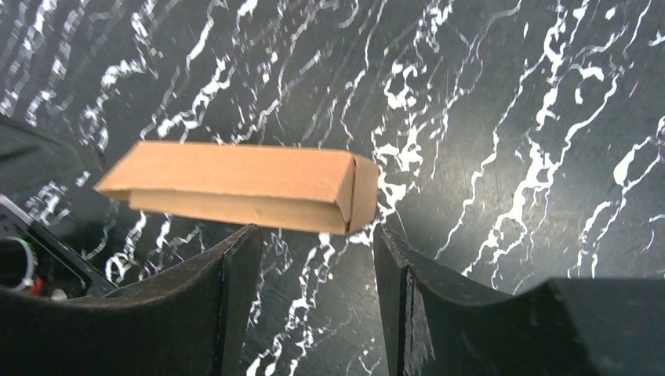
Going 2 cm along the direction the fingers point: short of the cardboard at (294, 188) still? Reply YES or NO. YES
